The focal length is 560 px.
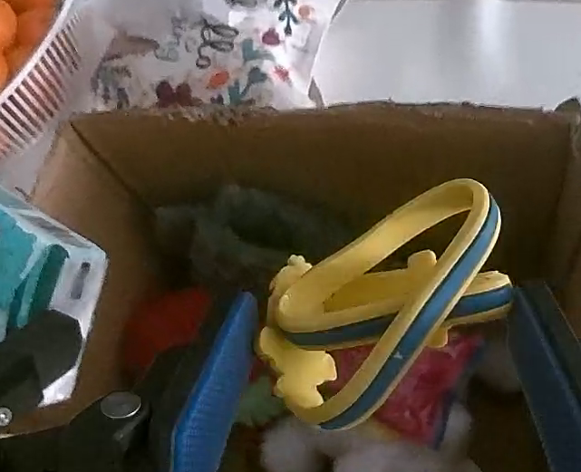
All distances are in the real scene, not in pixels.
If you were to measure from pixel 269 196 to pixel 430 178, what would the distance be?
77mm

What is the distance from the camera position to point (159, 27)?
39.3 cm

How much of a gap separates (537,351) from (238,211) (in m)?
0.185

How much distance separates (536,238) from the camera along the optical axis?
0.837 ft

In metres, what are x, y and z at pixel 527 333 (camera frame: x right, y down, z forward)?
(0.045, 0.020, 0.100)

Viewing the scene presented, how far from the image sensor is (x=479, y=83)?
0.373 meters

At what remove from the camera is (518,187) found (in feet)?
0.724

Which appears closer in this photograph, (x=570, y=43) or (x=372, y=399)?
(x=372, y=399)

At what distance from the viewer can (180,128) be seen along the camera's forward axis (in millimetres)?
236

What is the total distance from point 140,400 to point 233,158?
0.170m

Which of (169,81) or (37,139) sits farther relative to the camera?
(37,139)

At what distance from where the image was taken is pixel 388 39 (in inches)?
16.32

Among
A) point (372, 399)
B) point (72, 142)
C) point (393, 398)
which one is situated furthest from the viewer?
point (72, 142)

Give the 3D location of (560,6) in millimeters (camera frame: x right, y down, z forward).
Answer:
(213, -180, 380)

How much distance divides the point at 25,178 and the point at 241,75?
0.782 feet

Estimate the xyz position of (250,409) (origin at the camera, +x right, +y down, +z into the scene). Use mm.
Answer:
(-23, 91, 284)

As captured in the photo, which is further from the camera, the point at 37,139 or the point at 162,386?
the point at 37,139

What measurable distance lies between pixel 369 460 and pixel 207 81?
270 millimetres

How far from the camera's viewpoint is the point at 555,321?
0.095m

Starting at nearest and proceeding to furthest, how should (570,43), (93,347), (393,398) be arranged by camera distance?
1. (393,398)
2. (93,347)
3. (570,43)

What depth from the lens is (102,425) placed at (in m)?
0.082

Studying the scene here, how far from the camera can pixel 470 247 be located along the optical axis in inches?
4.23

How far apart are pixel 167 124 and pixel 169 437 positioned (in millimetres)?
178
